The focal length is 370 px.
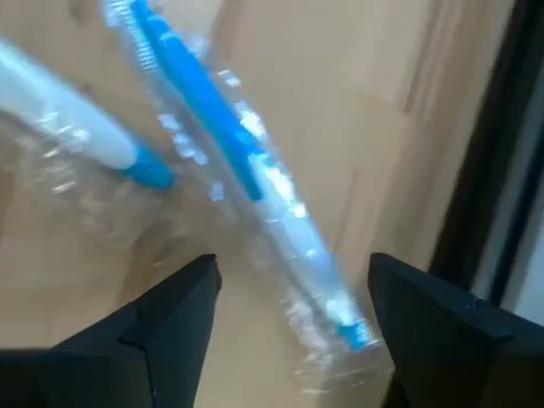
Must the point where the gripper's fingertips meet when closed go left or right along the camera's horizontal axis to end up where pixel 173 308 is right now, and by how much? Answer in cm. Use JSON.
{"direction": "left", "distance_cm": 2.7}

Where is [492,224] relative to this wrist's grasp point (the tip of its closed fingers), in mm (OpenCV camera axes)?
(59, -12, 3)

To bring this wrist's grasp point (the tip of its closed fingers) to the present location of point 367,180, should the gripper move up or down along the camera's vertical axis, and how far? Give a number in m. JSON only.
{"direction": "up", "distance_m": 0.025}

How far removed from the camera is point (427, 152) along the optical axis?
0.346ft

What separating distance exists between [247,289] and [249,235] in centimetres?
1.5

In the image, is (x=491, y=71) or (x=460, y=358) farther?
(x=491, y=71)

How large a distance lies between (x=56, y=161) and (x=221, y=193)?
3.9 centimetres

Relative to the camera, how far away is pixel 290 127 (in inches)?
3.76

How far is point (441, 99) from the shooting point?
0.10 m

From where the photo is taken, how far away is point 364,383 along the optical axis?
0.359 ft

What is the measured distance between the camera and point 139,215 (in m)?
0.09

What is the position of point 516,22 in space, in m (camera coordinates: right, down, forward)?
(0.072, -0.054, 0.109)

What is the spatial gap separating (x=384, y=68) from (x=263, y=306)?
72 millimetres

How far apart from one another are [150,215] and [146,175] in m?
0.01

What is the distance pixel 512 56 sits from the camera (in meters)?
0.11

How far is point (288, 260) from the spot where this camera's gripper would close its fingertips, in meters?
0.01

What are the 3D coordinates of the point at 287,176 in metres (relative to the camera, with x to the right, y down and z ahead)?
(0.004, -0.007, 0.096)

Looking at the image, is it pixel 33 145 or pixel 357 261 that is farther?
pixel 357 261

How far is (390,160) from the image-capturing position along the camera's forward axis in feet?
0.34

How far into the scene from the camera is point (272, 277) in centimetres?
9.9

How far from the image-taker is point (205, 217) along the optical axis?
93mm

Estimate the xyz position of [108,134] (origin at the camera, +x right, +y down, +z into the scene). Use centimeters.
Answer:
(-3.6, -1.5, 8.0)

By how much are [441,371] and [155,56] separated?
0.09 m

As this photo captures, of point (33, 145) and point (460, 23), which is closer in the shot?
point (33, 145)
